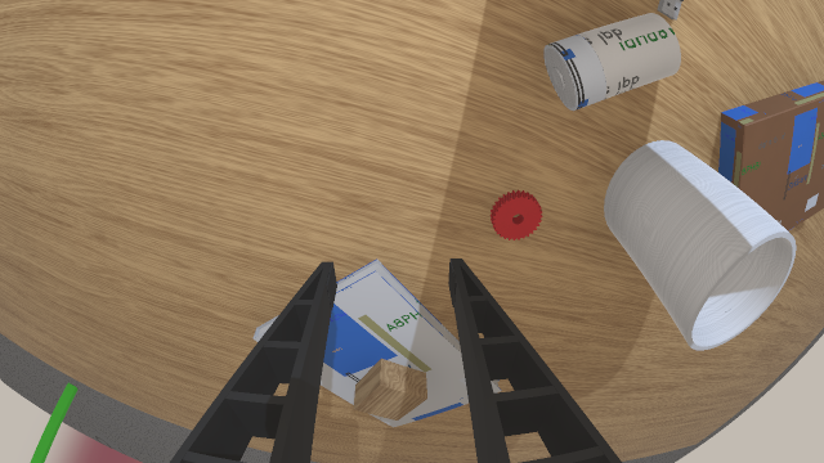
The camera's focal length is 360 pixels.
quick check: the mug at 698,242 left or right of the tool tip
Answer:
Right
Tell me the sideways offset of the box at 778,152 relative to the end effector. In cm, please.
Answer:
Right 26.2 centimeters
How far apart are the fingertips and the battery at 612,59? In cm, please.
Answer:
13.6 centimeters
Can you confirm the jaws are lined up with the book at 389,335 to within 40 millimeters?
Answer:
No
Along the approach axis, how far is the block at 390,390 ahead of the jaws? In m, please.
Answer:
0.022 meters
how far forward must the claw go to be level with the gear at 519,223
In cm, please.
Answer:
4.4 centimeters
